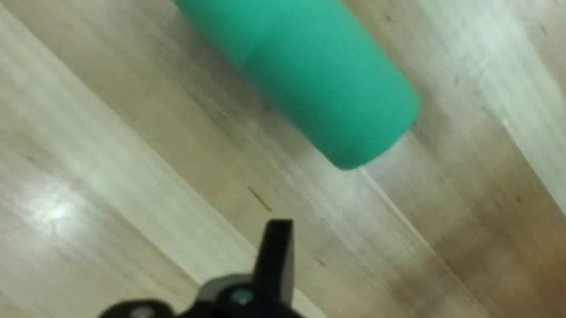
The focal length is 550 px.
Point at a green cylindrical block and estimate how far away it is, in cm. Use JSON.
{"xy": [258, 1], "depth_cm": 15.0}
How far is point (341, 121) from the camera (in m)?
0.165
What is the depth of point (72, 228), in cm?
20.1
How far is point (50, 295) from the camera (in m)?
0.208
